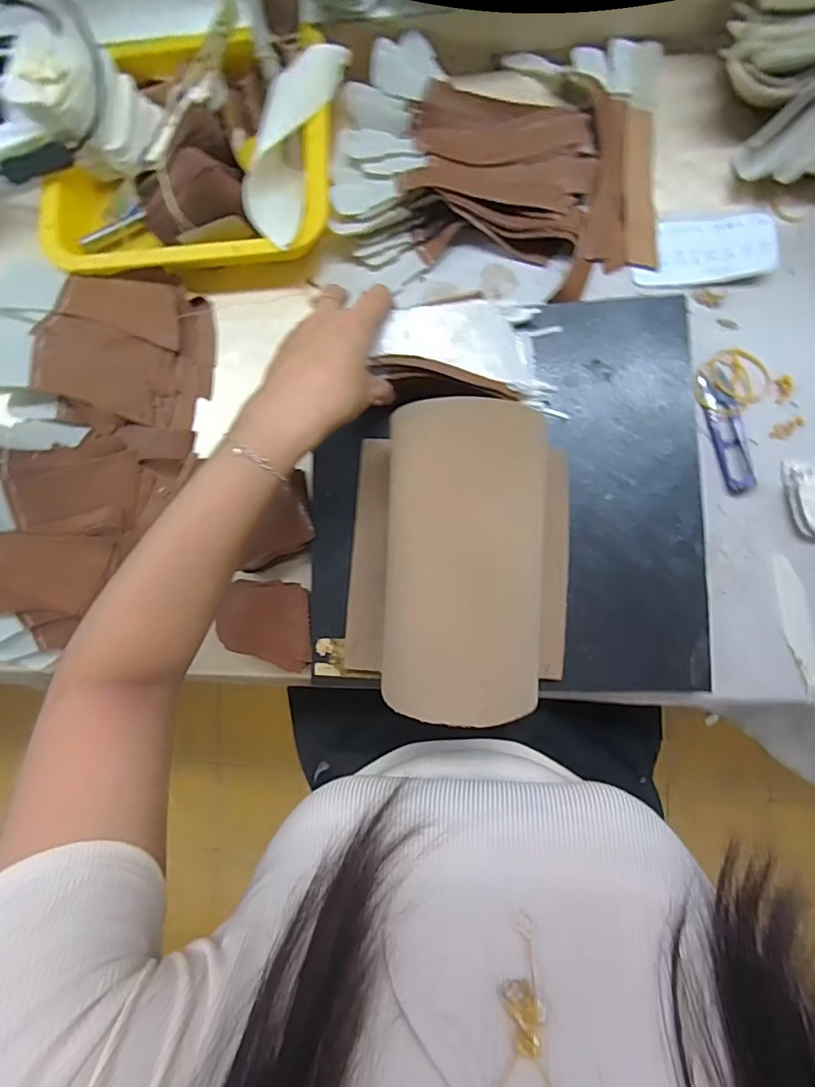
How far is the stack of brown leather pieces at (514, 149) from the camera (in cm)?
43.0
